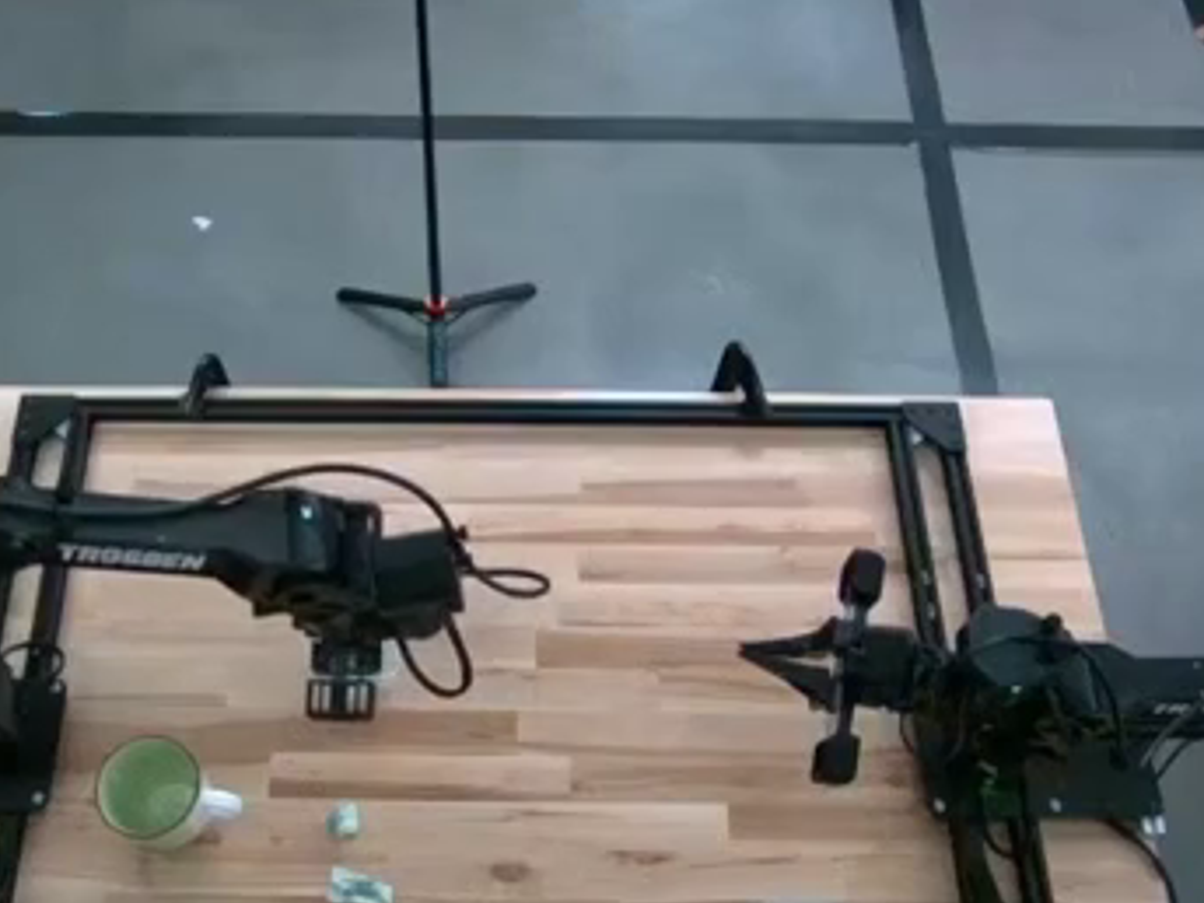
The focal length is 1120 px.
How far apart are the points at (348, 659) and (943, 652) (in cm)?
47.4
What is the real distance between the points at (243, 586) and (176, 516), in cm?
6.5
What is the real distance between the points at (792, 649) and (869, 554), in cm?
9.7
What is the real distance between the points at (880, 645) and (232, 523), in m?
0.478
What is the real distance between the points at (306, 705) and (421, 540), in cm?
19.6
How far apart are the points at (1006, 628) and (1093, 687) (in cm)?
11.5
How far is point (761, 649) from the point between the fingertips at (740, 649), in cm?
1.8
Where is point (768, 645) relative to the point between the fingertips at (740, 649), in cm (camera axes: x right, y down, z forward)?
2.0, -0.4, -1.2
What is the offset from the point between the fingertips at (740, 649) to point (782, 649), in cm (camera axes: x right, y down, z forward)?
3.0, -0.1, -1.7
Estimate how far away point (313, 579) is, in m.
0.744
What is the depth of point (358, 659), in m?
0.918
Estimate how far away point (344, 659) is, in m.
0.912
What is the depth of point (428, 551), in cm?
79.1
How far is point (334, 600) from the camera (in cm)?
76.2
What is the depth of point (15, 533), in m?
0.667
